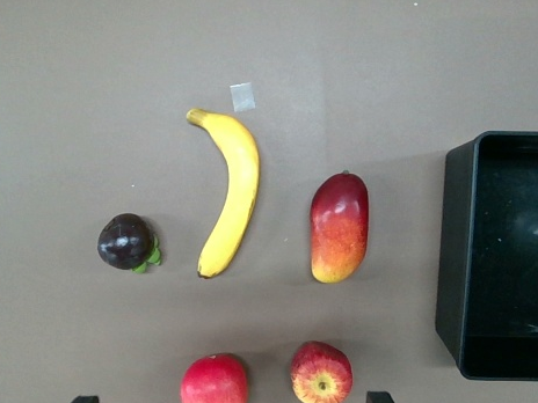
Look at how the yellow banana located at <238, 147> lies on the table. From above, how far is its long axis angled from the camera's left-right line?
86°
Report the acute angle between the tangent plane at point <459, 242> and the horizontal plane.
84°
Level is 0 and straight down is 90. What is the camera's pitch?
87°
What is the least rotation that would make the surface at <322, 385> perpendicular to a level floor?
83°
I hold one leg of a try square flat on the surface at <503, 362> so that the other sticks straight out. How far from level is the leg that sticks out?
2°
